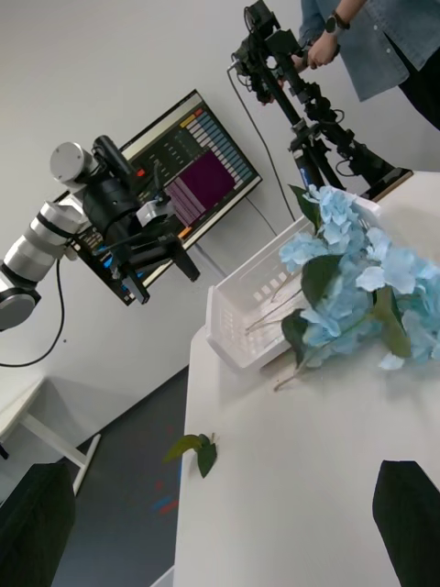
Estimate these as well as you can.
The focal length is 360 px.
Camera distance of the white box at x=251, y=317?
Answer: 33.5 in
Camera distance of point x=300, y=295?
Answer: 30.2 in
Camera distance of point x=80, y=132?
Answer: 86.8 in
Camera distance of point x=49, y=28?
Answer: 78.9 in
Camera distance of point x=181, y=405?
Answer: 99.1 in
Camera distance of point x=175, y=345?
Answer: 110.3 in
